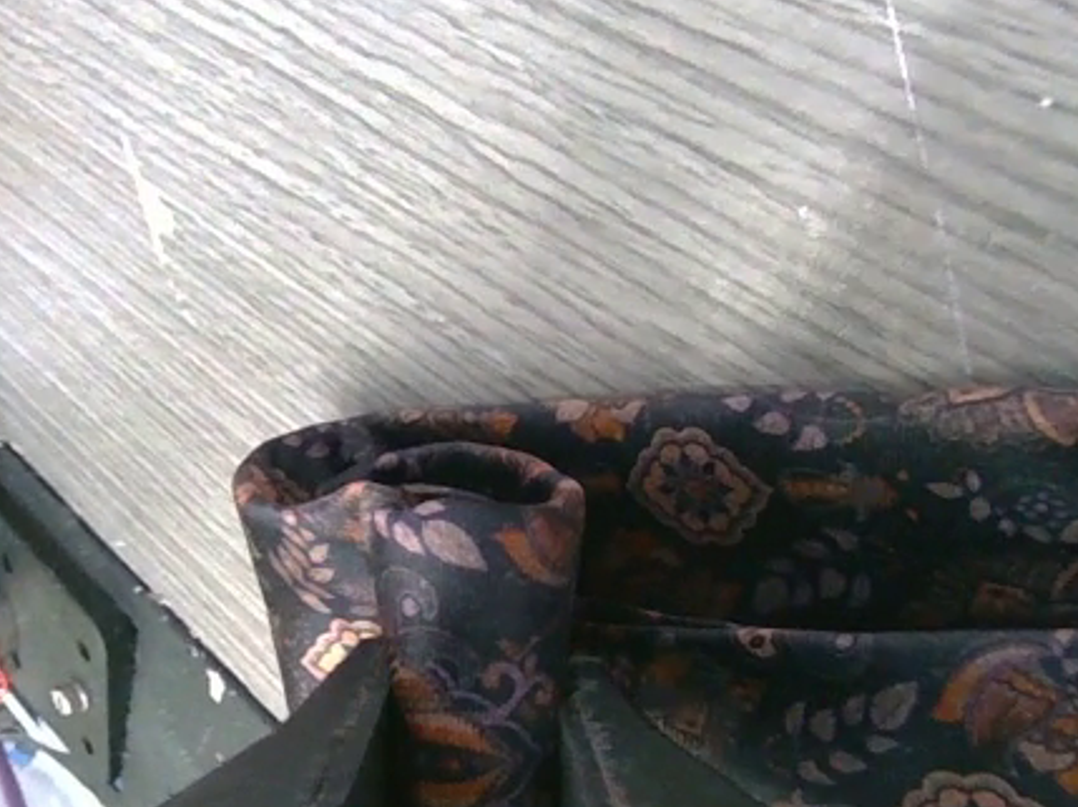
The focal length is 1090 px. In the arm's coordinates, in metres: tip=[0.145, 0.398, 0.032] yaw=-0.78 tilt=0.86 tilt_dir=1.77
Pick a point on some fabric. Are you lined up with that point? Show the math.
Fabric: at (1018, 609)
Spot straight below the gripper: (573, 611)
Offset right in the picture ≈ 0.062 m
Offset up in the picture ≈ 0.024 m
Picture right, in the arm's axes = (cos(yaw), sin(yaw)) = (cos(-0.78), sin(-0.78)) = (0.711, -0.703)
Picture up, in the arm's axes = (-sin(yaw), cos(yaw)) = (0.703, 0.711)
Move = offset right × picture right + offset up × picture up = 0.062 × (0.711, -0.703) + 0.024 × (0.703, 0.711) = (0.061, -0.027) m
Target = tip + move = (0.145, 0.398) + (0.061, -0.027) = (0.206, 0.371) m
Distance to move = √(0.061² + (-0.027)²) = 0.067 m
Lined up (within 0.02 m)? 0.067 ≥ 0.02, so no
